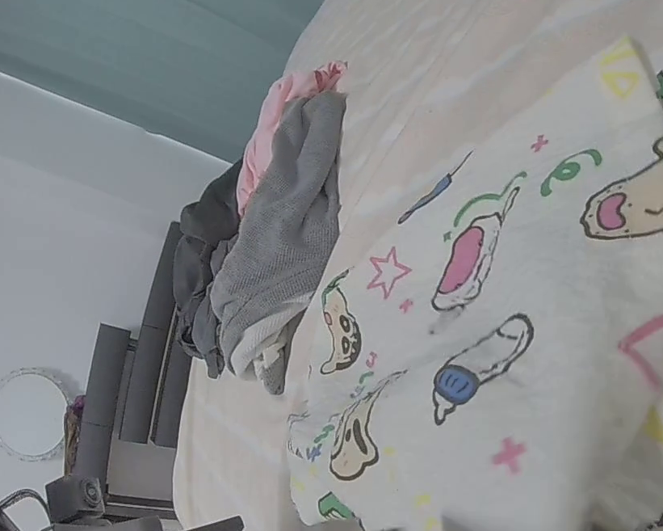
Camera-to-spot at 529,55 range? Use a full sentence. The image puts the spot at 529,55 at a depth of 0.8 ft.
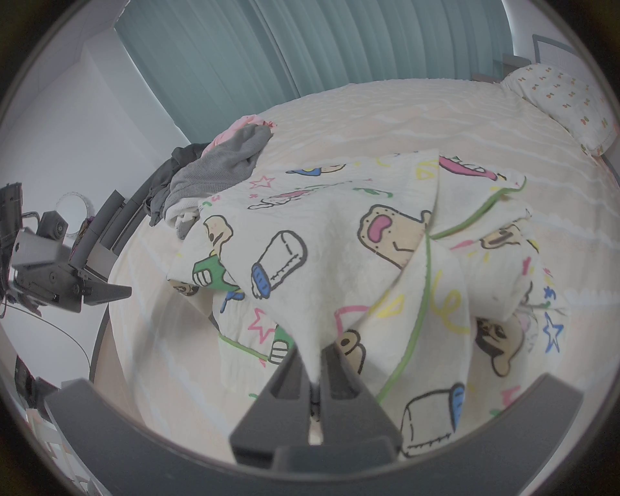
Camera-to-spot at 303,143 range? Use a full sentence. The image puts the spot at 303,143 at a depth of 1.0 ft.
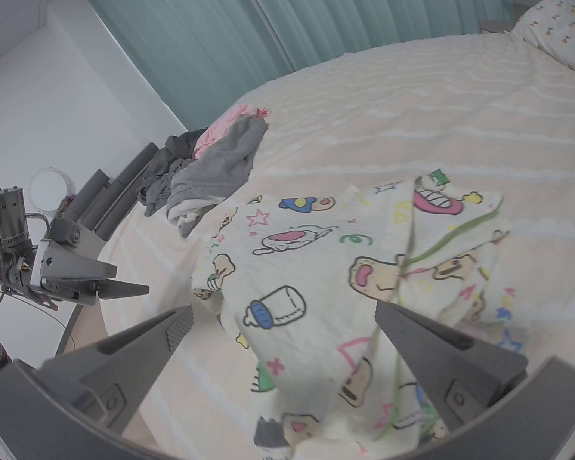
Camera-to-spot at 137,303 range? Use a full sentence. The image puts the spot at 137,303 at a depth of 1.0 ft.
